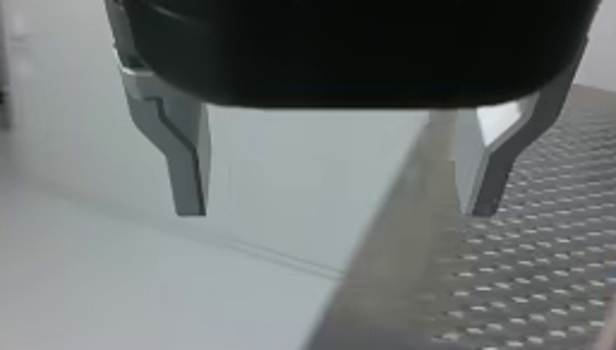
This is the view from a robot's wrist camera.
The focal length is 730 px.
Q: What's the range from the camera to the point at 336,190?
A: 143.5 centimeters
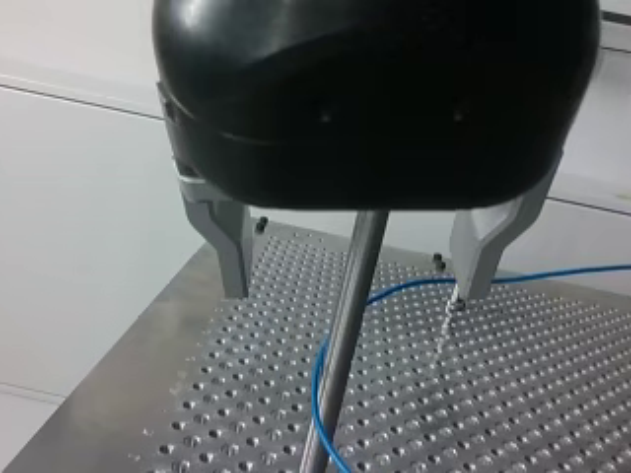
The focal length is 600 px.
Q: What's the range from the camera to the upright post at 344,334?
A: 23.4 centimeters
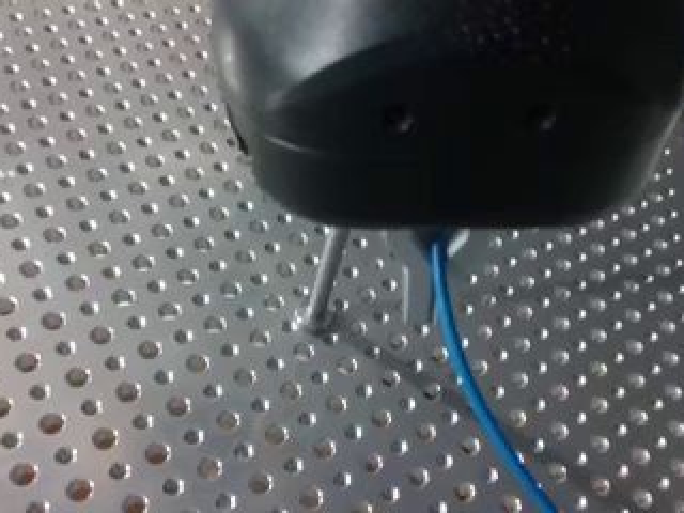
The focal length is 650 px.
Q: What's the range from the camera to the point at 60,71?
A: 36.1 centimeters
